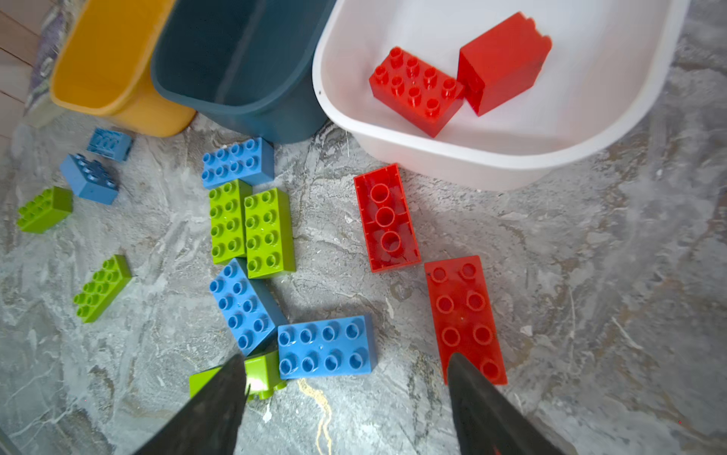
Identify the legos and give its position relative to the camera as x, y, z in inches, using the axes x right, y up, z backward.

(-2.3, -0.3, -7.6)

